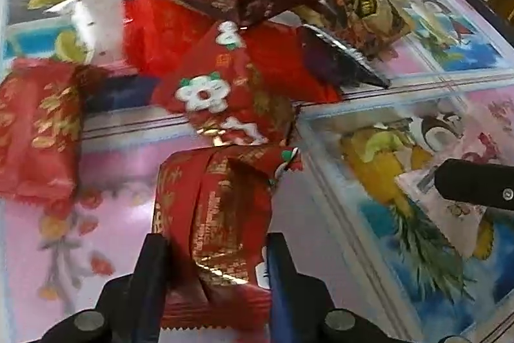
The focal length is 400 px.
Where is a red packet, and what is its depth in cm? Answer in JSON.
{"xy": [213, 204], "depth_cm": 11.3}
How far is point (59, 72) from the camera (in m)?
0.157
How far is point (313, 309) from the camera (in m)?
0.082
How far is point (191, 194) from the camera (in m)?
0.117
